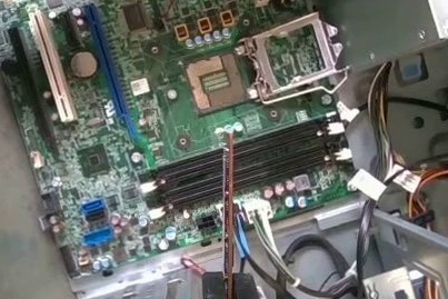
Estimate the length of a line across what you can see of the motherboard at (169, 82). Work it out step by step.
Actual size ≈ 24.8 cm
Edge pixels: (19, 125), (330, 38)
Size in the image = √((330 - 19)² + (125 - 38)²) = 323 px
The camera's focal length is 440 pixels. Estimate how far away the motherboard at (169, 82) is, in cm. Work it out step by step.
Depth = focal length × actual size / size in the image = 440 × 24.8 / 323 = 33.8 cm
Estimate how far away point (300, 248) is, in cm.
36.4
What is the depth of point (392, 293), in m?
0.313
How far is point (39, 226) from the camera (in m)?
0.334
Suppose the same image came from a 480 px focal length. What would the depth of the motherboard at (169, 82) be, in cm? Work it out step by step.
Depth = focal length × actual size / size in the image = 480 × 24.8 / 323 = 36.9 cm
